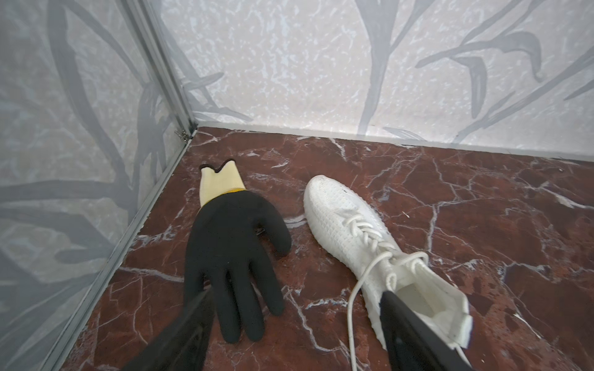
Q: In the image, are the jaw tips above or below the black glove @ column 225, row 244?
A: below
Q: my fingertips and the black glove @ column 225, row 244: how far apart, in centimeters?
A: 18.6 cm
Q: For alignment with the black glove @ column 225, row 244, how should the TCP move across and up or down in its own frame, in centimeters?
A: 8.4 cm to the left / 8.9 cm down
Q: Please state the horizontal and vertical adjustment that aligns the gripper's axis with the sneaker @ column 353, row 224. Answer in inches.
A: 2.9 in to the right / 2.8 in down
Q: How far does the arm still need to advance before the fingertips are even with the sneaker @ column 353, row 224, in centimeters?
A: 15.0 cm
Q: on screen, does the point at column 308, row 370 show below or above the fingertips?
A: below
